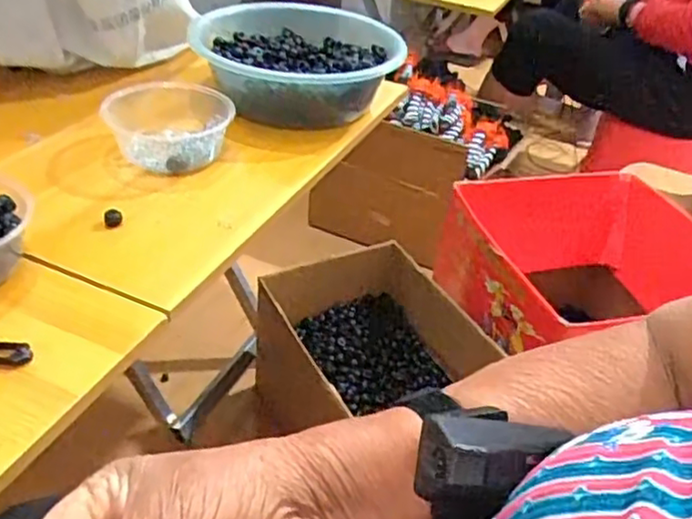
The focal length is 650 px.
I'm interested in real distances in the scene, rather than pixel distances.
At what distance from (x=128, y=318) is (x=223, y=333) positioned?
25.42 inches

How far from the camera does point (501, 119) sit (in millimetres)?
1375

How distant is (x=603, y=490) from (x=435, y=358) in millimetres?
873

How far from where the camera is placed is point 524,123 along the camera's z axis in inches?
78.41

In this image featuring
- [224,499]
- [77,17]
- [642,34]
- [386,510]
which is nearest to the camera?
[224,499]

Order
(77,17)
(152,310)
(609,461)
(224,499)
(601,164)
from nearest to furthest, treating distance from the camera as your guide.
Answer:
(609,461) → (224,499) → (152,310) → (77,17) → (601,164)

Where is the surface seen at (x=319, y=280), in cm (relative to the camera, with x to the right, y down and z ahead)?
(-4.4, 3.5, 107.1)

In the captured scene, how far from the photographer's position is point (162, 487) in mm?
249

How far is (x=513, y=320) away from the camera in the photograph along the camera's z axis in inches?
36.04

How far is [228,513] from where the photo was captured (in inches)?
9.75

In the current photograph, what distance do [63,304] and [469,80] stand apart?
7.033ft

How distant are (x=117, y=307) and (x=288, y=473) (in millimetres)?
333

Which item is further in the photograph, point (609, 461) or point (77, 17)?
point (77, 17)

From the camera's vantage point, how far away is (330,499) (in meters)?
0.273

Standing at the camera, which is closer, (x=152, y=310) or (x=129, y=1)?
(x=152, y=310)

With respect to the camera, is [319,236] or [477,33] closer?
[319,236]

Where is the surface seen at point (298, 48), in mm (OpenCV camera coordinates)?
(-69, -304, 953)

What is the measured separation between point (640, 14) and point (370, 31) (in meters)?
0.797

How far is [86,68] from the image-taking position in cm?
84.6

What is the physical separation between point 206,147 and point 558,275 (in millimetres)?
735

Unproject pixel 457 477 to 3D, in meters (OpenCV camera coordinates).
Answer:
(0.041, 0.081, 0.241)

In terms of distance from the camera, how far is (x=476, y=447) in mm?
246

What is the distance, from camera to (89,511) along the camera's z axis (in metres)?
0.259
